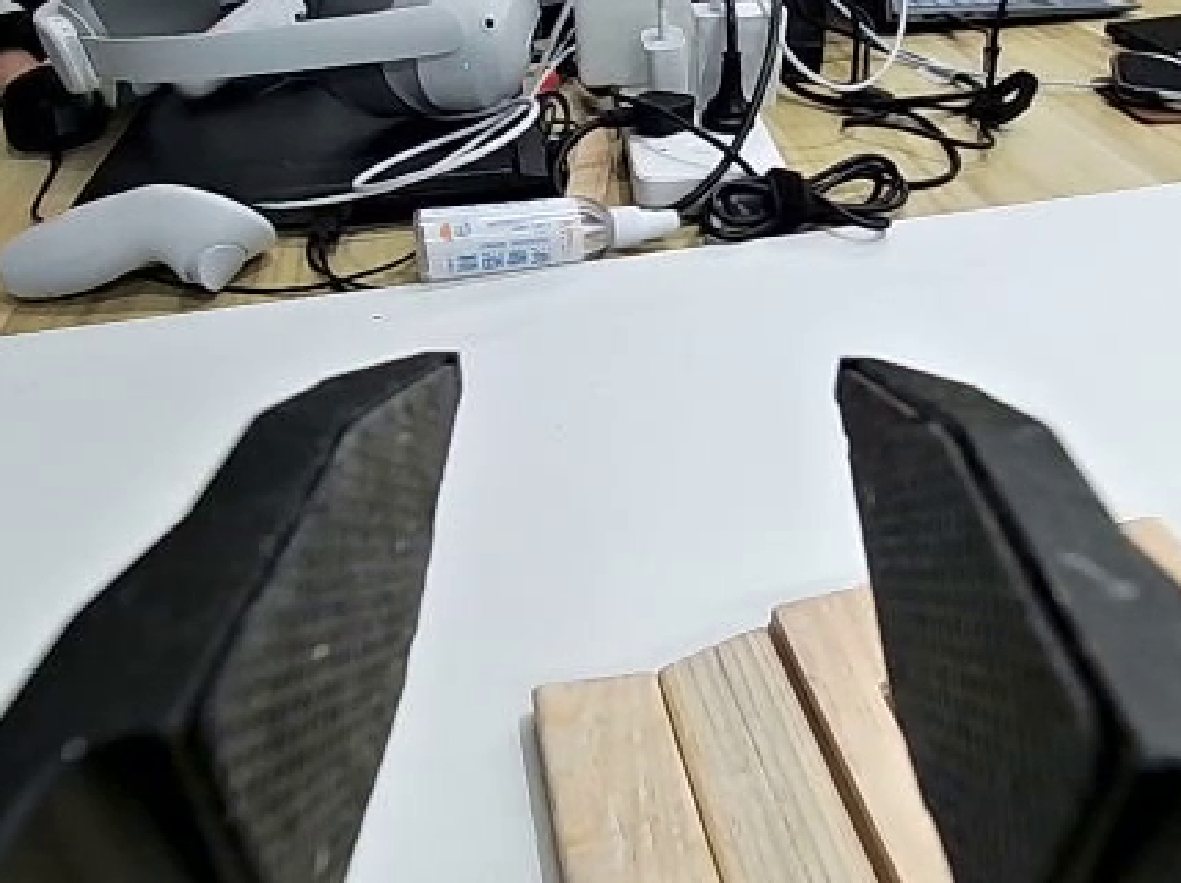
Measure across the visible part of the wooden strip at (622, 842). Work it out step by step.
Real size: about 3.5 cm
Endpoints: (561, 856), (701, 826)
Size in the image = sqrt((701 - 561)^2 + (856 - 826)^2) = 143 px
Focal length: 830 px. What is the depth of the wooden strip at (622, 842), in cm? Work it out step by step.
Depth = focal length * real size / size in the image = 830 * 3.5 / 143 = 20.3 cm
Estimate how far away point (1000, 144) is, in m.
0.570
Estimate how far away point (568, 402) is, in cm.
35.8
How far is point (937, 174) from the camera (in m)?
0.538
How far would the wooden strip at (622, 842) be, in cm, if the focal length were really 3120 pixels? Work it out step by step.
Depth = focal length * real size / size in the image = 3120 * 3.5 / 143 = 76.4 cm
